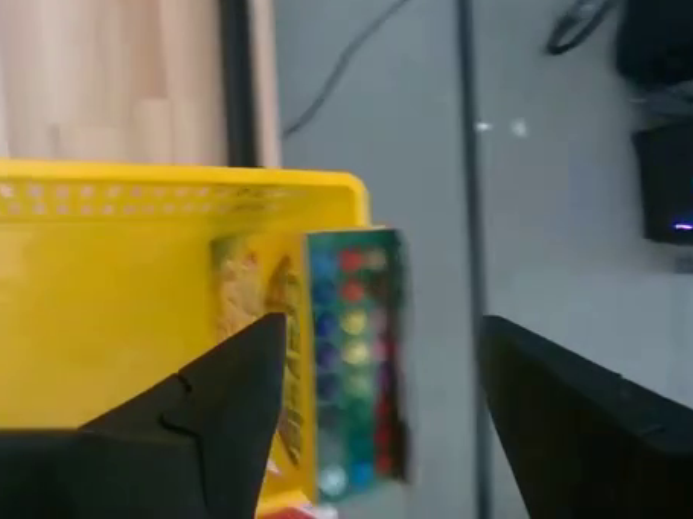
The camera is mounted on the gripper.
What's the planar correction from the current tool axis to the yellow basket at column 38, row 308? Left: 12.1 centimeters, down: 2.7 centimeters
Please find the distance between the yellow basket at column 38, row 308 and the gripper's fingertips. About 13.8 centimeters
